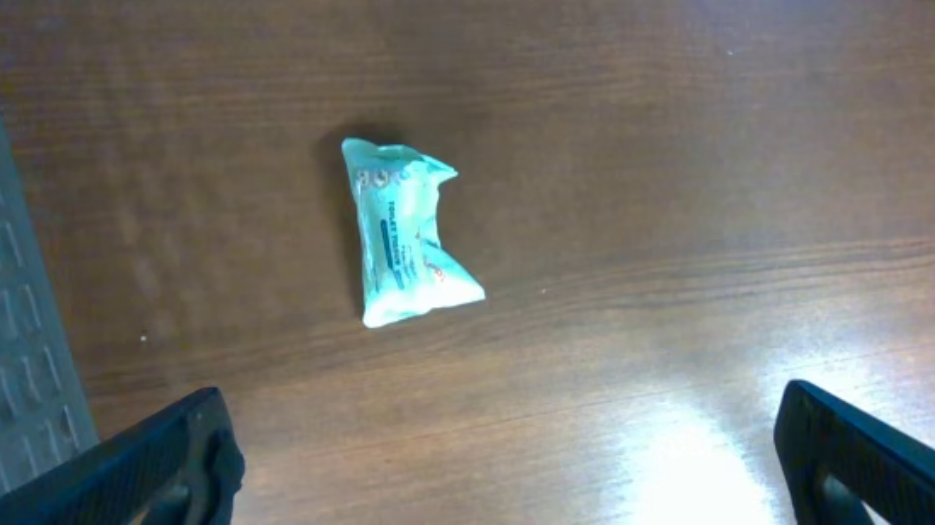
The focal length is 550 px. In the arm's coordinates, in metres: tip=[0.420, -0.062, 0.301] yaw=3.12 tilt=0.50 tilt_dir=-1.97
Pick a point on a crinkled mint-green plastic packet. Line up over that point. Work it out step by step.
Crinkled mint-green plastic packet: at (417, 281)
Going straight down, the gripper lands at: (424, 273)
Error right in the image ≈ -0.004 m
Error up in the image ≈ -0.004 m
Image right, in the arm's axes = (cos(yaw), sin(yaw)) = (cos(3.12), sin(3.12)) = (-1.000, 0.022)
Image up, in the arm's axes = (-sin(yaw), cos(yaw)) = (-0.022, -1.000)
Move = error right × image right + error up × image up = -0.004 × (-1.000, 0.022) + (-0.004) × (-0.022, -1.000) = (0.004, 0.004) m
Target = tip + move = (0.420, -0.062) + (0.004, 0.004) = (0.424, -0.058) m
Length of the move = √(0.004² + 0.004²) = 0.006 m
Lined up already (within 0.02 m)? 0.006 < 0.02, so yes
